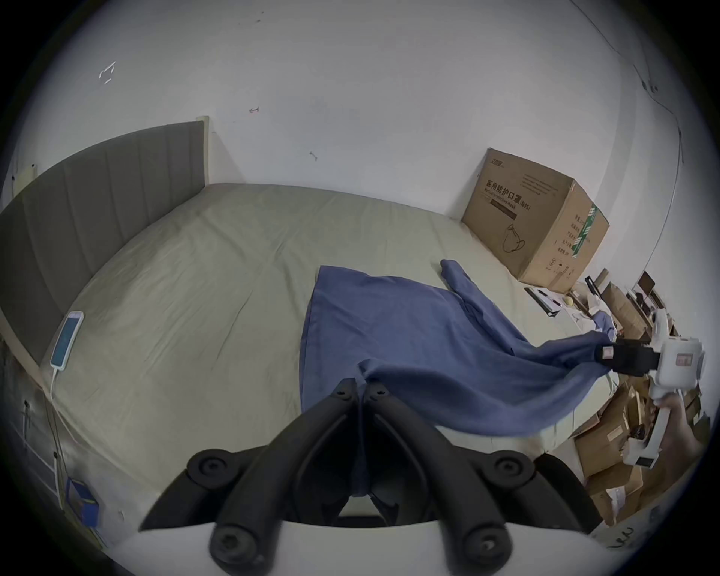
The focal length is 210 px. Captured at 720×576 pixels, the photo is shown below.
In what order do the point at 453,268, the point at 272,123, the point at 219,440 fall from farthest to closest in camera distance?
the point at 272,123, the point at 453,268, the point at 219,440

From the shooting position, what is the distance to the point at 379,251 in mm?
615

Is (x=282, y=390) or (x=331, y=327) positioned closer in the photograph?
(x=282, y=390)

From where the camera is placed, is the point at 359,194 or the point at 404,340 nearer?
the point at 404,340

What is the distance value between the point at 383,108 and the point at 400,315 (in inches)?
38.92

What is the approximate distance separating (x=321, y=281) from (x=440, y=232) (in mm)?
659

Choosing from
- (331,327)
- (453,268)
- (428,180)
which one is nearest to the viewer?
(331,327)

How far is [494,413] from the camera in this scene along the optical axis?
26.6 cm

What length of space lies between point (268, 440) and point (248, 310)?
8.91 inches

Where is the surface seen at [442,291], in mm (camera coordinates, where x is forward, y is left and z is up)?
(502, -203, -6)

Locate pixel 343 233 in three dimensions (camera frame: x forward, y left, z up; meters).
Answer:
(0.650, 0.053, 0.174)

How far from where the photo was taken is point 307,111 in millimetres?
757

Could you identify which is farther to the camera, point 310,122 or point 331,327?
point 310,122

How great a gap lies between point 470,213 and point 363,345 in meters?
1.15

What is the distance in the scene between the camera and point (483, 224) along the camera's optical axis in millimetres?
994

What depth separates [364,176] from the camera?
1.01 m

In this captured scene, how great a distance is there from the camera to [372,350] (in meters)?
0.34

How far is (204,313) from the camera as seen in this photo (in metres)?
0.32

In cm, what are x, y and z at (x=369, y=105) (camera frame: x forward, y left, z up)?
(76.3, -4.2, 87.0)

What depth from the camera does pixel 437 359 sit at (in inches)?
13.87

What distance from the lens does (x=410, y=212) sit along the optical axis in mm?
1006

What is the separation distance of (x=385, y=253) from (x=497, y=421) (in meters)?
0.50

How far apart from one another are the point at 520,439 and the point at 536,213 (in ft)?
2.75
